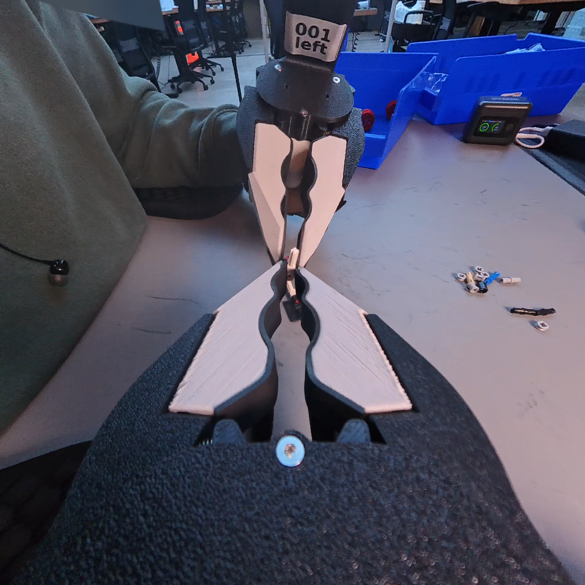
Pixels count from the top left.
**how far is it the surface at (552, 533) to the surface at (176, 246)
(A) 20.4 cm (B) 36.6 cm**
B

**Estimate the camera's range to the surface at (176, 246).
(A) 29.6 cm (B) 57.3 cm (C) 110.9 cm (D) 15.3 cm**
A

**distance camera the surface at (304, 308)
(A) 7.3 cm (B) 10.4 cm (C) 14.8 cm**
B

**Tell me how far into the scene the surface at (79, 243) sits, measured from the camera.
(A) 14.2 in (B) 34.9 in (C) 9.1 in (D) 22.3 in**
C

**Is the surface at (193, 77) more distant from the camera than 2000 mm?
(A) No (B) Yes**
B

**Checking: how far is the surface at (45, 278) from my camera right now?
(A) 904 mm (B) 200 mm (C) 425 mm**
B

